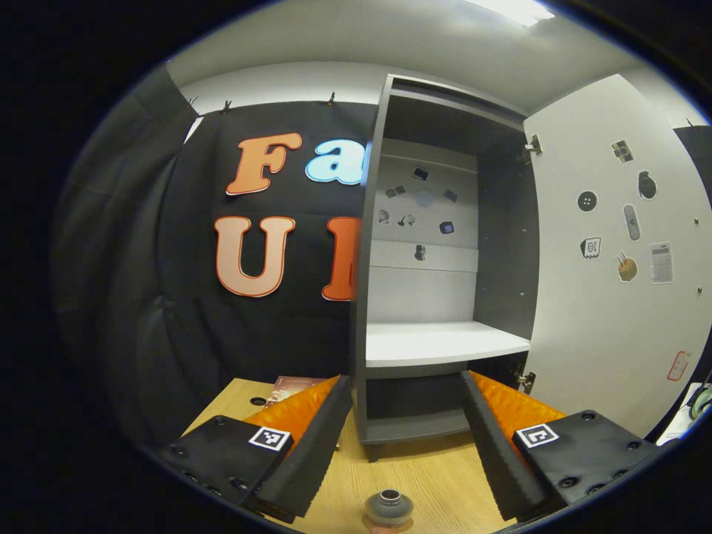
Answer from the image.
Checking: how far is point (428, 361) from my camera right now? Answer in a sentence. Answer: The distance between the camera and point (428, 361) comes out to 33.0 cm.
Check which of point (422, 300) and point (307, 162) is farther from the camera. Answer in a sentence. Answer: When point (422, 300) and point (307, 162) are compared by camera distance, the farther is point (307, 162).
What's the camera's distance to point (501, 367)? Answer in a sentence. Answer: From the viewpoint of this photo, point (501, 367) is 43.4 cm away.
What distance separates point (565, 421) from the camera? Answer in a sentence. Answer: The camera is separated from point (565, 421) by 4.5 cm.
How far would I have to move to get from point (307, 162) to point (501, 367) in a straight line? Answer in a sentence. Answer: The vector from point (307, 162) to point (501, 367) has a length of 96.9 cm.
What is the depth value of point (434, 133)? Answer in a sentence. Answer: The camera sees point (434, 133) at a depth of 54.3 cm.
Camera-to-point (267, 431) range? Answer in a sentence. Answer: Point (267, 431) has a depth from the camera of 7.1 cm.
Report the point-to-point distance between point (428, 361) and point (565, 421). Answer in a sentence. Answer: The real-world distance between point (428, 361) and point (565, 421) is approximately 30.2 cm.
